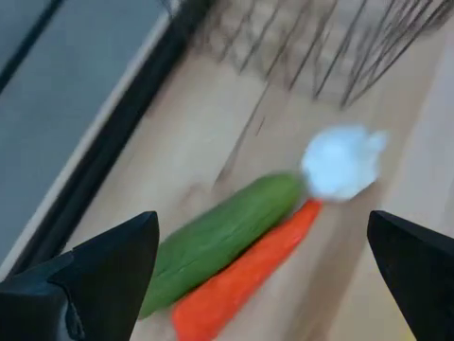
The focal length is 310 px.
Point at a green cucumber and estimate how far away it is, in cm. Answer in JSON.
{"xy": [201, 247], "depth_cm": 21.7}
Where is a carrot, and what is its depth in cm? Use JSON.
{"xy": [206, 309], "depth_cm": 21.0}
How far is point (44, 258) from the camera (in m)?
0.265
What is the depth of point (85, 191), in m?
0.274
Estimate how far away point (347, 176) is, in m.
0.217
